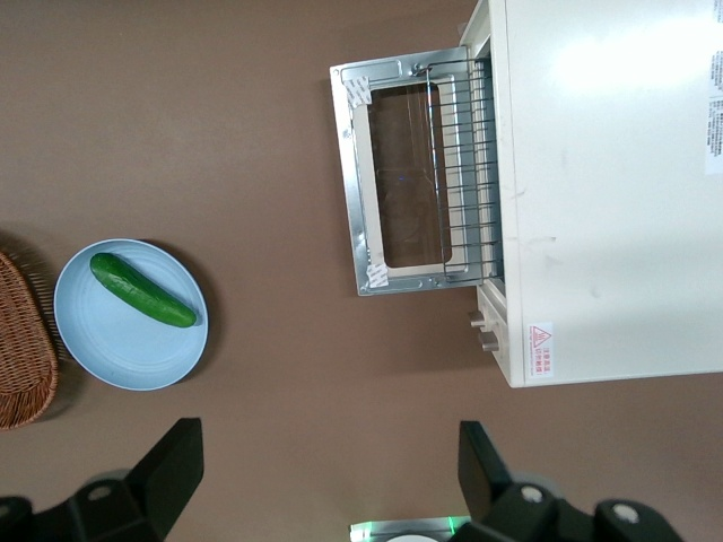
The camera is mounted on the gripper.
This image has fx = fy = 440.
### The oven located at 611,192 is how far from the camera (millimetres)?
367 mm or so.

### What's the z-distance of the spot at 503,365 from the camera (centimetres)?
Around 43.8 cm.

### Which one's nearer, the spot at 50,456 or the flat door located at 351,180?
It's the flat door located at 351,180.

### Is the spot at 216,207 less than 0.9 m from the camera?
yes

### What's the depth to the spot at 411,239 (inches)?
Looks like 23.5 in.

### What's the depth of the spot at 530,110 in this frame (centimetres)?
I'd estimate 35.8 cm.

